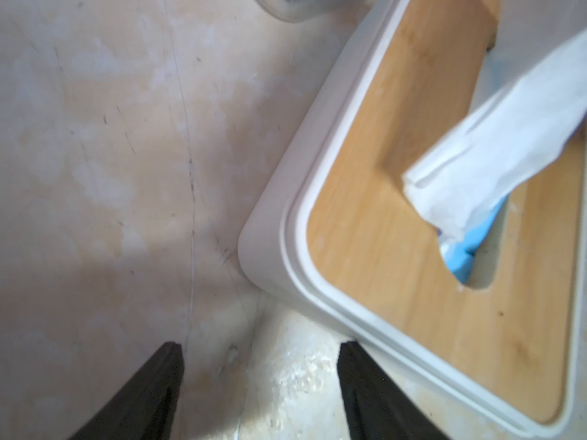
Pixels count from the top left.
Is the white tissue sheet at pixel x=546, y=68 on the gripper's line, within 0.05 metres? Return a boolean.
False

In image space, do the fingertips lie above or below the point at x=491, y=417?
Above.

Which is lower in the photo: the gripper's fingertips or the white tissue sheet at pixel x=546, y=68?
The gripper's fingertips.

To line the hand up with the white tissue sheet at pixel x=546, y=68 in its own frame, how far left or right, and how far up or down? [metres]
Right 0.082 metres, up 0.092 metres.

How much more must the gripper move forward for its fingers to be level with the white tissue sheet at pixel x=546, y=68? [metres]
Approx. 0.019 metres.

